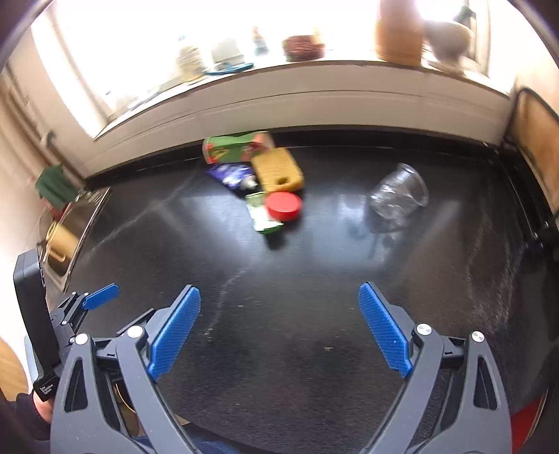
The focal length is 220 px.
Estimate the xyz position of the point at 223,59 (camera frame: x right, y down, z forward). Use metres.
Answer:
(-0.126, -0.366, 0.341)

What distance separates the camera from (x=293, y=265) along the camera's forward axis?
281 mm

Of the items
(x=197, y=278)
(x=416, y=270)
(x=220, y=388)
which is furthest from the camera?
(x=197, y=278)

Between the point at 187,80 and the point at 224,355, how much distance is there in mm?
514

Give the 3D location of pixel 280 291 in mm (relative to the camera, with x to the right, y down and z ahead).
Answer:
(-2, 77, 267)

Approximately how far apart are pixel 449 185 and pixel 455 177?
0.111 ft

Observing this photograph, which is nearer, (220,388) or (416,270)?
(220,388)

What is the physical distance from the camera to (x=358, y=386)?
18.3cm

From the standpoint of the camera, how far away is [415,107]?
0.29 meters

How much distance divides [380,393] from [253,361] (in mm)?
157

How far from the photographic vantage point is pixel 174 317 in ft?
0.28

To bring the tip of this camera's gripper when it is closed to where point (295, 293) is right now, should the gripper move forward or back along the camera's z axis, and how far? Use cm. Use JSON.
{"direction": "forward", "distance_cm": 13.2}

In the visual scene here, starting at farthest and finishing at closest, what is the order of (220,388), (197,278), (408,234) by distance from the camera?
1. (197,278)
2. (408,234)
3. (220,388)

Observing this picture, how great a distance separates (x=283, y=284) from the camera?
0.890 ft

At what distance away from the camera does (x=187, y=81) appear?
354mm

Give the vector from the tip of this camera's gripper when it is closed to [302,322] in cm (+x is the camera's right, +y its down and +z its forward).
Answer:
(2.3, 7.3, 11.1)

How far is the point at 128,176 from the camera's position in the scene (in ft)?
1.82

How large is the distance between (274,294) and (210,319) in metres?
0.10

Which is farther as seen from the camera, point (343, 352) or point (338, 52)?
point (338, 52)

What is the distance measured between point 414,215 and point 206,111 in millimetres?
438

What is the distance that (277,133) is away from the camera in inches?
15.67

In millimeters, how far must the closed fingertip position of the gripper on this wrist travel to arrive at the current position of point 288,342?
139

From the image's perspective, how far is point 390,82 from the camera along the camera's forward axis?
0.879 ft

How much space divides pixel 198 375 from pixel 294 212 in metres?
0.27

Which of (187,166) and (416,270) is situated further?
(187,166)

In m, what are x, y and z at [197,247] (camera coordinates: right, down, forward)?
(-0.137, 0.028, 0.333)

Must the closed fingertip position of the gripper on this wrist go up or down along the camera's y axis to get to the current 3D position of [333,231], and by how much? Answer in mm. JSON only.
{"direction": "up", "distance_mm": 35}
